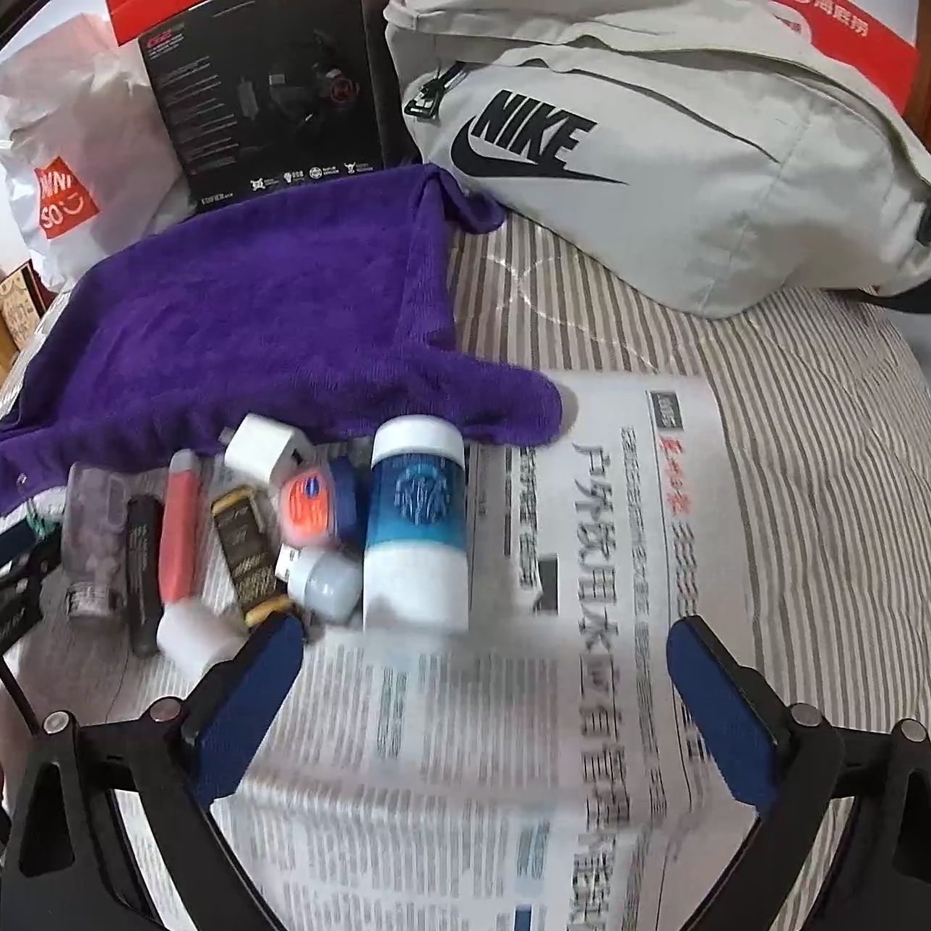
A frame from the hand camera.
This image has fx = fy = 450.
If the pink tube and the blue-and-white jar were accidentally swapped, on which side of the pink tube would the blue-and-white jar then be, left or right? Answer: left
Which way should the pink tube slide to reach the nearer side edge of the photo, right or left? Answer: left
